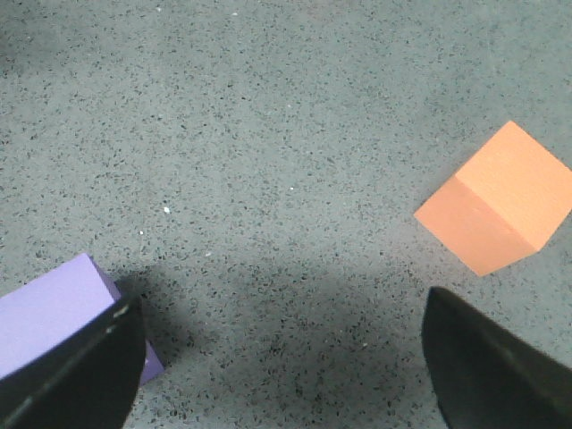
**Question:** So how far away from us is the orange cube at column 497, row 200 in this picture in centimeters? Return JSON.
**Answer:** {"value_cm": 24.7}

**Question:** How far away does the purple cube at column 46, row 327 sit from the point where this was shot in centimeters? Return JSON.
**Answer:** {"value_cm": 19.1}

**Question:** Would lining up on the orange cube at column 497, row 200 mean heading right? Return JSON.
**Answer:** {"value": true}

**Question:** Estimate the left/right move needed to align the gripper with the purple cube at column 46, row 327. (in centimeters) Return JSON. Count right as positive.
**Answer:** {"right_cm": -10.6}

